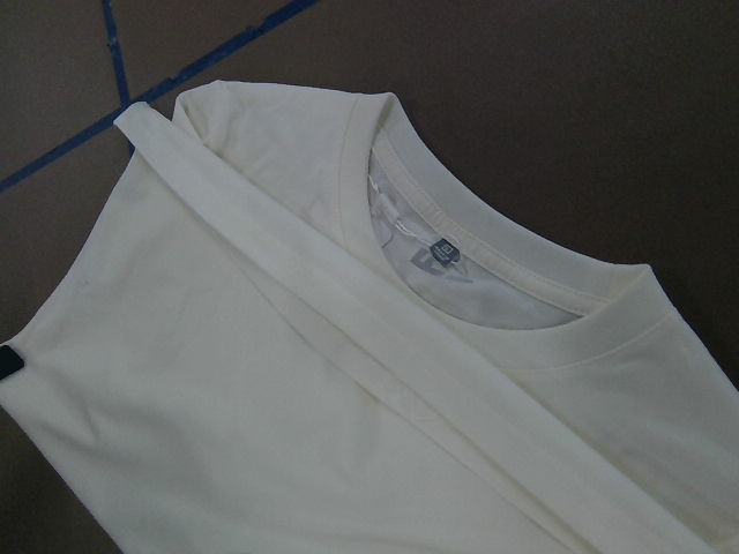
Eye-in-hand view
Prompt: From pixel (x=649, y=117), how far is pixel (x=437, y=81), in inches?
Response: About 4.4 inches, straight-line.

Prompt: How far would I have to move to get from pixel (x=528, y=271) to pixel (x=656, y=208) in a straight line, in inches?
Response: It's about 2.6 inches.

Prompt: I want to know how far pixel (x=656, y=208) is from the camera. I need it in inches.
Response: 9.8 inches or so.

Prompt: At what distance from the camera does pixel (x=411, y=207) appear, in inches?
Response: Estimated at 11.9 inches.

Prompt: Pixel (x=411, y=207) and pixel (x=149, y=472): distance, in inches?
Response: Around 9.9 inches, point to point.

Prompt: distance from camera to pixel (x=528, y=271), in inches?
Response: Somewhere near 10.7 inches.

